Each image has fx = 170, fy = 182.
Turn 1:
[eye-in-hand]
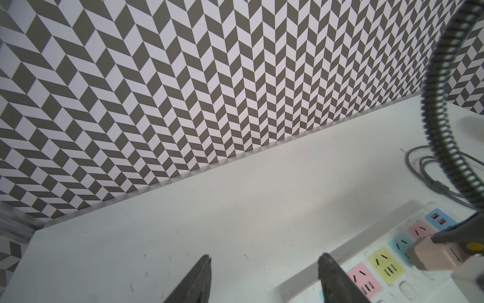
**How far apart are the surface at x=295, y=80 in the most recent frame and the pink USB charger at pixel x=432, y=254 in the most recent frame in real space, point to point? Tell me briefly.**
Roughly 14.8 in in a straight line.

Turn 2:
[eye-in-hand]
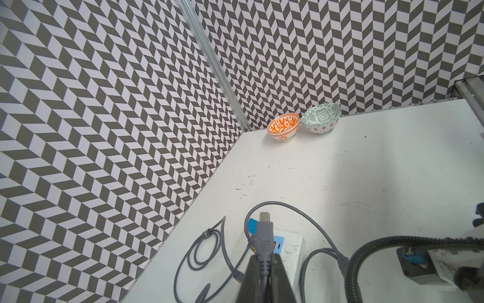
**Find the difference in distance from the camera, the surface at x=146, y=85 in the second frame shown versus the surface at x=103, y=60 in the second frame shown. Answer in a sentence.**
That's about 2.9 in.

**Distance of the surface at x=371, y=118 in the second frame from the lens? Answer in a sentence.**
That's 19.2 in.

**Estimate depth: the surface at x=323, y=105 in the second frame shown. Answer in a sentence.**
I'd say 21.3 in.

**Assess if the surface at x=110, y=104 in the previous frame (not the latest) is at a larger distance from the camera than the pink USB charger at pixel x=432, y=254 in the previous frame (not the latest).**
Yes.

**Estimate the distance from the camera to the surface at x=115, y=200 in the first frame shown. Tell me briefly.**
About 15.9 in from the camera.

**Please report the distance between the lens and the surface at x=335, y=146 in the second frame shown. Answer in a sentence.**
The camera is 18.4 in from the surface at x=335, y=146 in the second frame shown.

